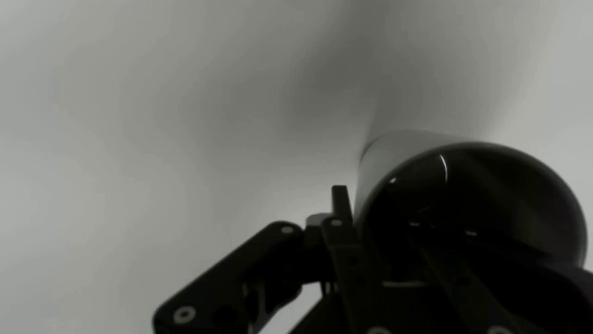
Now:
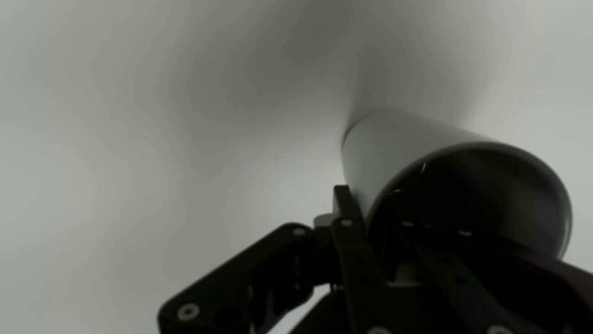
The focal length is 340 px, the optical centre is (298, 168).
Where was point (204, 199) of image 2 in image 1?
[186, 198]
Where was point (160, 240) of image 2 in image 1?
[137, 236]
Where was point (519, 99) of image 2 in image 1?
[512, 129]
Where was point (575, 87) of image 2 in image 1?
[569, 123]
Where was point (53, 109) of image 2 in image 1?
[47, 92]
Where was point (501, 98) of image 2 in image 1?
[493, 126]
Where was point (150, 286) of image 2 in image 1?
[122, 283]
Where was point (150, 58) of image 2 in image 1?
[149, 51]
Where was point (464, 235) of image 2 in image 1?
on the gripper
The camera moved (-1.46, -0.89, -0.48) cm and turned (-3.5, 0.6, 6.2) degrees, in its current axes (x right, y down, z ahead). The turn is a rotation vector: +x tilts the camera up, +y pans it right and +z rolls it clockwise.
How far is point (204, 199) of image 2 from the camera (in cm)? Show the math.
Same point in image 1: (186, 198)
Lens distortion: small
Without the rotation = (186, 198) rotated by (3.5, -0.6, -6.2) degrees = (185, 189)
Shift in x = 185 − 204 = -19 px
Pixels from centre = 185 − 298 = -113 px
Depth = (focal length × move right − pixels from centre × move ahead) ÷ shift = (340 × (-1.46) − (-113) × (-0.48)) ÷ (-19) = (-496.4 − 54.24) ÷ (-19) = -550.64 ÷ (-19) = 29.0 cm
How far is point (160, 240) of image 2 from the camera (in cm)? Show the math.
Same point in image 1: (137, 236)
Lens distortion: small
Without the rotation = (137, 236) rotated by (3.5, -0.6, -6.2) degrees = (142, 232)
Shift in x = 142 − 160 = -18 px
Pixels from centre = 142 − 298 = -156 px
Depth = (focal length × move right − pixels from centre × move ahead) ÷ shift = (340 × (-1.46) − (-156) × (-0.48)) ÷ (-18) = (-496.4 − 74.88) ÷ (-18) = -571.28 ÷ (-18) = 31.7 cm
